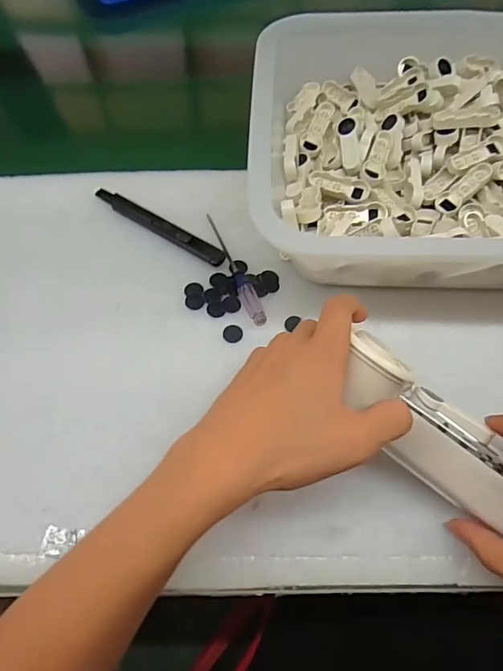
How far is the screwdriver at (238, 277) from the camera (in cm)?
37.3
